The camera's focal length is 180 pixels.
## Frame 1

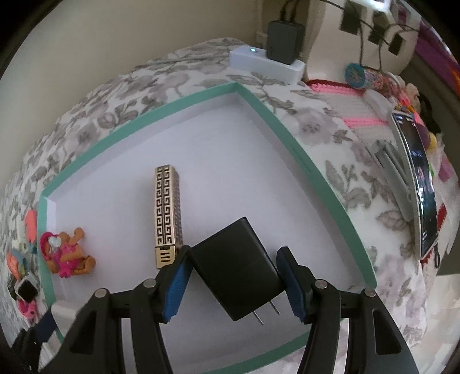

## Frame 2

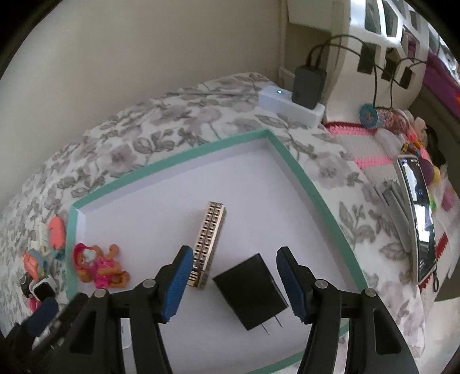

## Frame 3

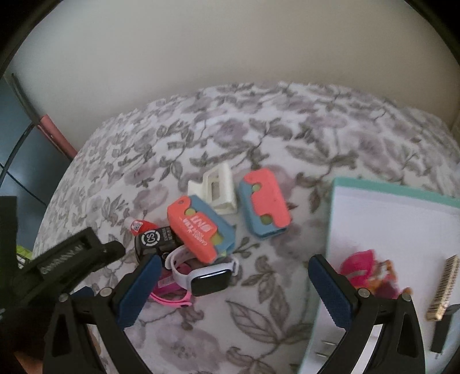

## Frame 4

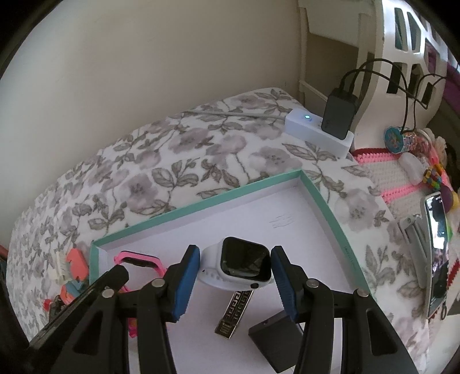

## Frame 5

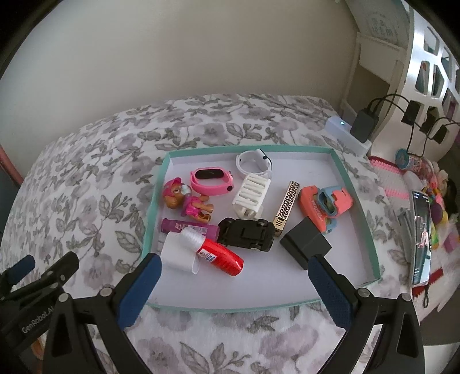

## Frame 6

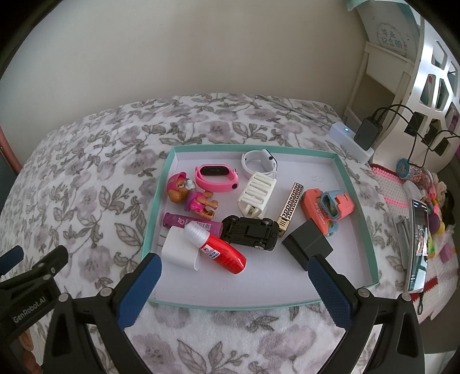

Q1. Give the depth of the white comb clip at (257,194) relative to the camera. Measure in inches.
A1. 7.8 inches or so.

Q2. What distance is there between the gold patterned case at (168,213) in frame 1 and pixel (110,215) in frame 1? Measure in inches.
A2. The distance is about 3.1 inches.

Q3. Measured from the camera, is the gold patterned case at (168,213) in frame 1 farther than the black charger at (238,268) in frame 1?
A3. yes

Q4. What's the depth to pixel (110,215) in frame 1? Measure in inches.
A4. About 5.6 inches.

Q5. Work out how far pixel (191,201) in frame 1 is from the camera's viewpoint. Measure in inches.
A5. Close to 5.7 inches.

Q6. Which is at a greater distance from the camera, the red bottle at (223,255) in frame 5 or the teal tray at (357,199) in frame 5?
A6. It would be the teal tray.

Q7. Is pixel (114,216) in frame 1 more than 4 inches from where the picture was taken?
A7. yes

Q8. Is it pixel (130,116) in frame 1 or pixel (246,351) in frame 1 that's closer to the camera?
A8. Pretty sure it's pixel (246,351) in frame 1.

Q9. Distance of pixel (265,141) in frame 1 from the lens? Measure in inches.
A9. The camera is 6.5 inches from pixel (265,141) in frame 1.

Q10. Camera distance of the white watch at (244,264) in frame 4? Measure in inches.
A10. Around 4.2 inches.

